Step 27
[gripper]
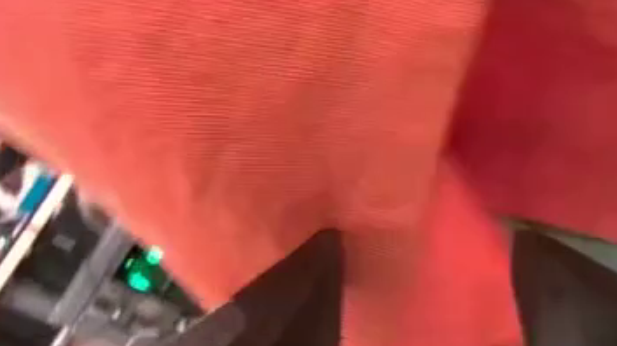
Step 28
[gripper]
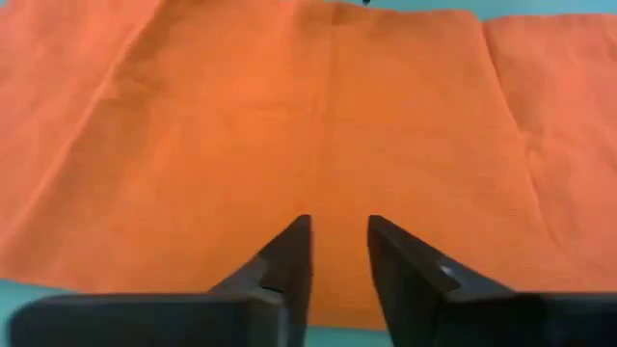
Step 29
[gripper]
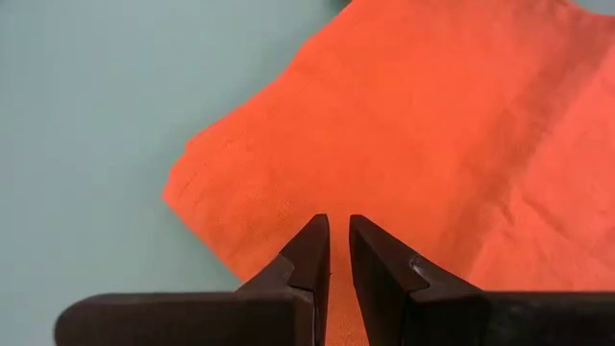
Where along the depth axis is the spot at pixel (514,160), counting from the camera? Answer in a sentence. Looking through the camera, the spot at pixel (514,160) is about 14.8 cm away.
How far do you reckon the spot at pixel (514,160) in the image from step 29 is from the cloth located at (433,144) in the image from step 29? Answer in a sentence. The straight-line distance between the spot at pixel (514,160) in the image from step 29 and the cloth located at (433,144) in the image from step 29 is 3.9 cm.
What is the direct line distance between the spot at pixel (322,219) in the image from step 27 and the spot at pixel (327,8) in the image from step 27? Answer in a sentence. Measured point to point, the spot at pixel (322,219) in the image from step 27 and the spot at pixel (327,8) in the image from step 27 are 3.8 cm apart.
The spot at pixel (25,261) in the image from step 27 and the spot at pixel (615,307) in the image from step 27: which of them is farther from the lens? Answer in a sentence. As for the spot at pixel (25,261) in the image from step 27 and the spot at pixel (615,307) in the image from step 27, the farther away is the spot at pixel (25,261) in the image from step 27.
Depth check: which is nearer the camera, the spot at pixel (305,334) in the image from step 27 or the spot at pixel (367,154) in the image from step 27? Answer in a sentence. Between the spot at pixel (305,334) in the image from step 27 and the spot at pixel (367,154) in the image from step 27, the one more in the foreground is the spot at pixel (305,334) in the image from step 27.
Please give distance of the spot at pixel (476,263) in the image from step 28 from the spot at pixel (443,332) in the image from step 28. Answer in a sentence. In the real scene, the spot at pixel (476,263) in the image from step 28 and the spot at pixel (443,332) in the image from step 28 are separated by 11.7 cm, point to point.
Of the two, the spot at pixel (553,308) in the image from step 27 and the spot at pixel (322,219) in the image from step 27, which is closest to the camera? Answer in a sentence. Of the spot at pixel (553,308) in the image from step 27 and the spot at pixel (322,219) in the image from step 27, the one in front from the camera's view is the spot at pixel (553,308) in the image from step 27.
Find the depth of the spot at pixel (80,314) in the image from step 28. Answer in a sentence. The camera's distance to the spot at pixel (80,314) in the image from step 28 comes out to 3.6 cm.
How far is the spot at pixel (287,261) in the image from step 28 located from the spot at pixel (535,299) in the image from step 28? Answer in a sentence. The distance from the spot at pixel (287,261) in the image from step 28 to the spot at pixel (535,299) in the image from step 28 is 4.8 cm.
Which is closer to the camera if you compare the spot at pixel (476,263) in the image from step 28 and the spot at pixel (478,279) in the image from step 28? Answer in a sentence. Of the spot at pixel (476,263) in the image from step 28 and the spot at pixel (478,279) in the image from step 28, the camera is closer to the spot at pixel (478,279) in the image from step 28.
